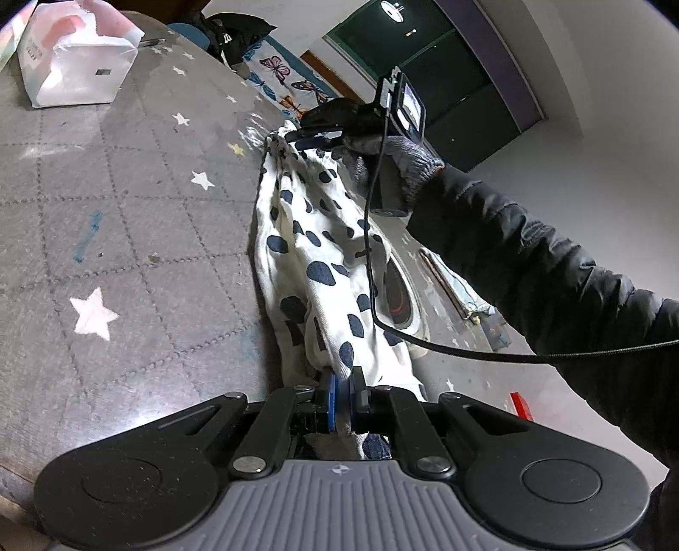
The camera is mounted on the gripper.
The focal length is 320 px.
camera range to the point at (457, 71): 2.31 metres.
direct distance the point at (457, 71)–the point at (77, 288): 3.30 metres.
the point at (492, 385) depth: 0.62 metres.
